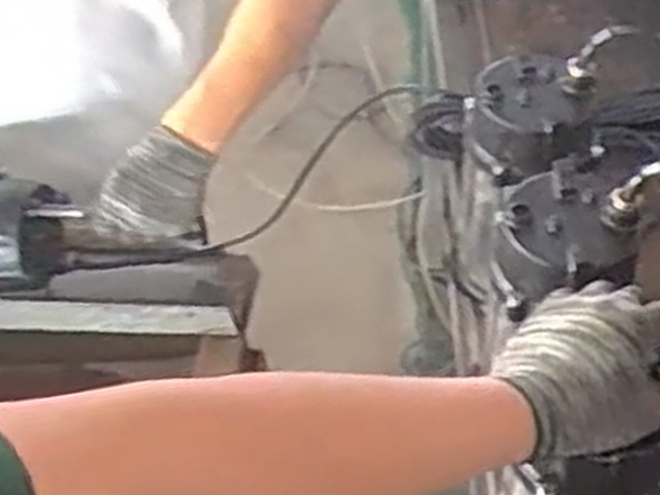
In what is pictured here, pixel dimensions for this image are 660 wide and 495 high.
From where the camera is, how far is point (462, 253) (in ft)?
3.571

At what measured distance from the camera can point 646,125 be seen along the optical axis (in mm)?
1191

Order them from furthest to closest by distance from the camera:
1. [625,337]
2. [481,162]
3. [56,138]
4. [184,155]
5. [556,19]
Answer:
[556,19]
[56,138]
[184,155]
[481,162]
[625,337]

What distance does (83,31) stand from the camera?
1.190m

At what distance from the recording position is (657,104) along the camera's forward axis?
119.4cm

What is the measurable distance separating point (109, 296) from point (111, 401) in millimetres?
657

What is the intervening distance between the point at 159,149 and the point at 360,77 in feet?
4.782

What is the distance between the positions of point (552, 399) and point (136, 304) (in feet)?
1.768

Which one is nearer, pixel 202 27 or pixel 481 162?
pixel 481 162

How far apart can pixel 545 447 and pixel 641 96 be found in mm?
689

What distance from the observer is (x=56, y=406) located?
46.3cm

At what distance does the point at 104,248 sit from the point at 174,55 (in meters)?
0.244

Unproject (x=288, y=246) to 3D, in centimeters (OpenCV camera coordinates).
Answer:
(-8.8, -0.3, 232.5)

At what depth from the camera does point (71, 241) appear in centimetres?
111.5

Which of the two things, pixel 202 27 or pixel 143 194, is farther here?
pixel 202 27

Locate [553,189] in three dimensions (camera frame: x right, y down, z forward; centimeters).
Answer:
(18.7, -4.9, 84.9)

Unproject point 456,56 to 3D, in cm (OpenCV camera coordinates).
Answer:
(19.8, -30.1, 160.3)

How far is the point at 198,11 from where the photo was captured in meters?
1.168

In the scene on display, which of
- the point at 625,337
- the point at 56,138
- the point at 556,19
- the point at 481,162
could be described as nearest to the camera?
the point at 625,337

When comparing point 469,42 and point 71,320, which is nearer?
point 71,320

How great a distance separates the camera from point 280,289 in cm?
236.5

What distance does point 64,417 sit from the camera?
460 mm

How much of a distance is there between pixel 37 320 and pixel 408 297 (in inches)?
49.40
